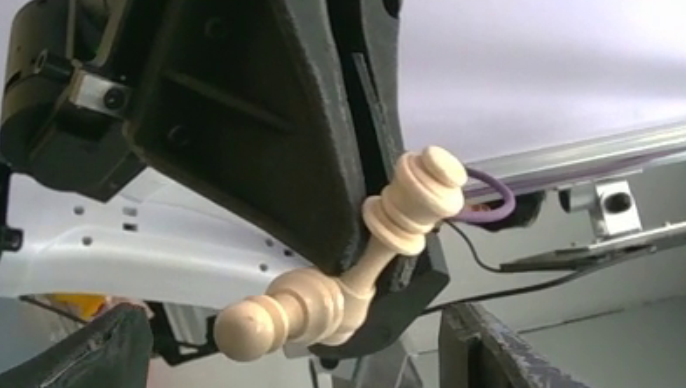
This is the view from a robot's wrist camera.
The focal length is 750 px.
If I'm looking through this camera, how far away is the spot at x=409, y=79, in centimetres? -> Maybe 71.9 cm.
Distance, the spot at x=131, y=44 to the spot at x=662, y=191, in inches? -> They're about 126.7 in apart.
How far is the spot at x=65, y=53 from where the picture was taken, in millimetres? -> Around 308 mm.
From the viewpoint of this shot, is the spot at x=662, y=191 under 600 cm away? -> Yes.
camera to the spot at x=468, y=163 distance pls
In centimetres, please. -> Roughly 78.8 cm from the viewpoint.
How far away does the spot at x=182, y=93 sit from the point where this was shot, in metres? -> The spot at x=182, y=93 sits about 0.197 m away.
